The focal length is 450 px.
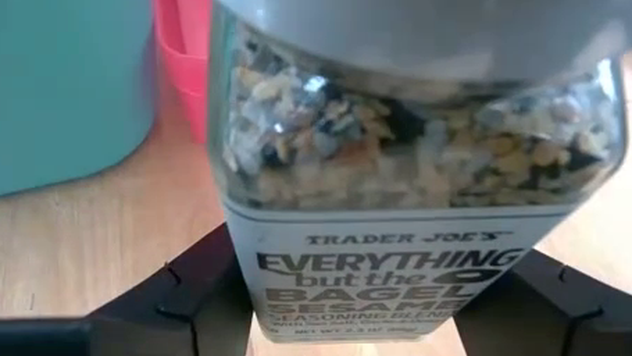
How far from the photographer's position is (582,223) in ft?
0.734

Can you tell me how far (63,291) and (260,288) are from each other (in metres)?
0.144

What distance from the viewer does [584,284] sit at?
70 millimetres

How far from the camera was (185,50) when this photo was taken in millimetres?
273

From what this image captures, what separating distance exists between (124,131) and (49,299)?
0.075 m

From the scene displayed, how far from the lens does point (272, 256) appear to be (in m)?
0.063

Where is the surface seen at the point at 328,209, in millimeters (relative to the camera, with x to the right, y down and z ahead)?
(1, 3, 51)

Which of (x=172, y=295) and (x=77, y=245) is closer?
(x=172, y=295)

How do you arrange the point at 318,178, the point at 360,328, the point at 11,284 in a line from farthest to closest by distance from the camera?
the point at 11,284 → the point at 360,328 → the point at 318,178

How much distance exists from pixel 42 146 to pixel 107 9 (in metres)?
0.070

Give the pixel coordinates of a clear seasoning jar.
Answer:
(404, 163)

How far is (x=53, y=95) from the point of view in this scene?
0.156 m

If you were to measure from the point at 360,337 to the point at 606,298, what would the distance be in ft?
0.181

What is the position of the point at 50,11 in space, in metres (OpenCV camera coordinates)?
(-0.080, -0.050, 0.129)

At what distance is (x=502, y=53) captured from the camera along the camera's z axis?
1.68 inches

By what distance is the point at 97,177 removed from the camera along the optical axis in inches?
8.46

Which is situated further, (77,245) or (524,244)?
(77,245)

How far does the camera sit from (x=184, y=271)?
0.073 meters
